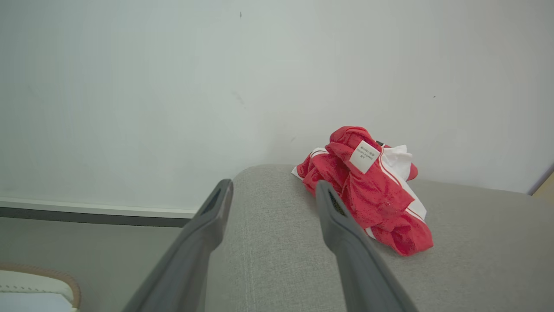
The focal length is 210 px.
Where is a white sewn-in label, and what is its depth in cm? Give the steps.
Location: (365, 157)
Edge pixels: (356, 167), (371, 146)
Span in the image = sqrt((371 - 356)^2 + (167 - 146)^2) = 26 px
Real span: about 2.9 cm
Depth = focal length * real span / span in the image = 210 * 2.9 / 26 = 23.4 cm
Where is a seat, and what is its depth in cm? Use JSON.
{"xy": [281, 260], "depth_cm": 25.2}
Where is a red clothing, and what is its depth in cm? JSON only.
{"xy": [372, 203], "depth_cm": 24.5}
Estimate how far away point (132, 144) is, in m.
0.513
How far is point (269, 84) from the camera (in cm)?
49.6
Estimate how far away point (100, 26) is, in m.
0.379
